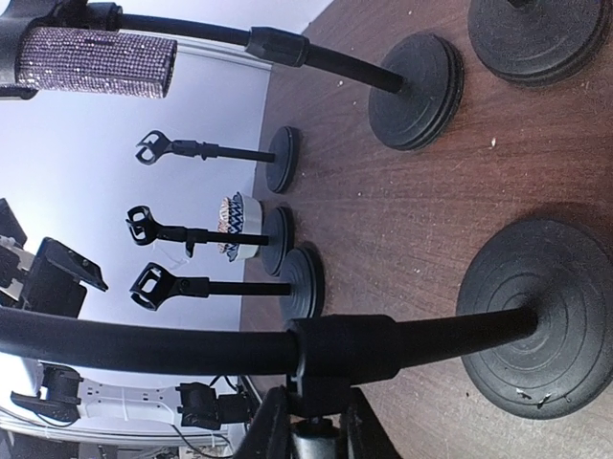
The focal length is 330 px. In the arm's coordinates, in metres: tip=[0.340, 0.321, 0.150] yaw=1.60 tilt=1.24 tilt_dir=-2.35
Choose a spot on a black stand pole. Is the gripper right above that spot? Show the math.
Black stand pole: at (418, 83)
Spot straight below the gripper: (514, 358)
Gap right in the picture ≈ -0.031 m
Gap up in the picture ≈ 0.202 m
Picture right, in the arm's axes = (cos(yaw), sin(yaw)) = (cos(1.60), sin(1.60)) = (-0.029, 1.000)
Picture up, in the arm's axes = (-sin(yaw), cos(yaw)) = (-1.000, -0.029)
Move = gap right · picture right + gap up · picture up = -0.031 · (-0.029, 1.000) + 0.202 · (-1.000, -0.029) = (-0.201, -0.037) m
Goal = tip + move = (0.340, 0.321) + (-0.201, -0.037) = (0.139, 0.284) m
Distance to move = √((-0.201)² + (-0.037)²) = 0.204 m
Lined up (within 0.02 m)? 0.204 ≥ 0.02, so no
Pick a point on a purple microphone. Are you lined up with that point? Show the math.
Purple microphone: at (60, 59)
Spot straight below the gripper: (514, 358)
Gap right in the picture ≈ -0.040 m
Gap up in the picture ≈ 0.148 m
Picture right, in the arm's axes = (cos(yaw), sin(yaw)) = (cos(1.60), sin(1.60)) = (-0.029, 1.000)
Picture up, in the arm's axes = (-sin(yaw), cos(yaw)) = (-1.000, -0.029)
Move = gap right · picture right + gap up · picture up = -0.040 · (-0.029, 1.000) + 0.148 · (-1.000, -0.029) = (-0.147, -0.044) m
Goal = tip + move = (0.340, 0.321) + (-0.147, -0.044) = (0.193, 0.277) m
Distance to move = √((-0.147)² + (-0.044)²) = 0.153 m
Lined up (within 0.02 m)? 0.153 ≥ 0.02, so no
